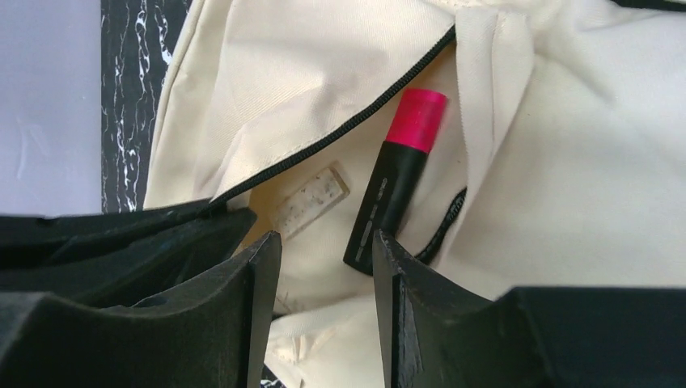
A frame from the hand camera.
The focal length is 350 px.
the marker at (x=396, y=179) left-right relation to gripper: Right
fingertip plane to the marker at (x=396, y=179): 0.044 metres
